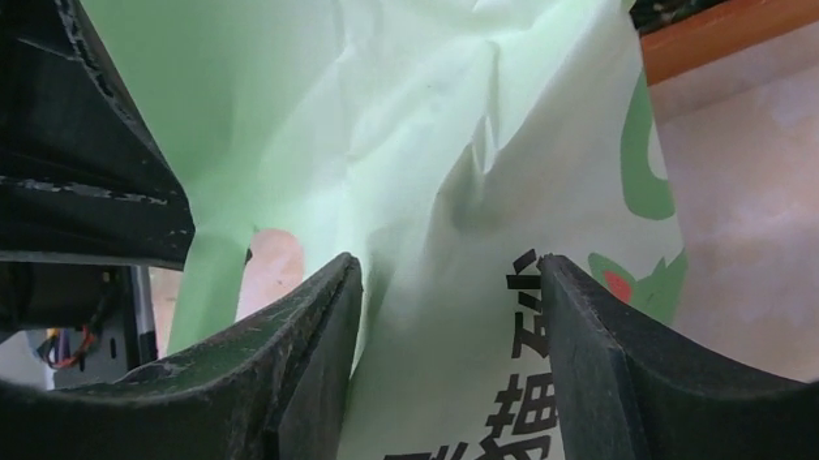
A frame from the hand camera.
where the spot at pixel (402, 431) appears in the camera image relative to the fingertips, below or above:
Below
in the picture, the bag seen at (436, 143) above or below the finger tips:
Above
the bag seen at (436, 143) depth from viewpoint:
14.0 cm
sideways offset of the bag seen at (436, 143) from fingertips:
Left: 0.4 cm
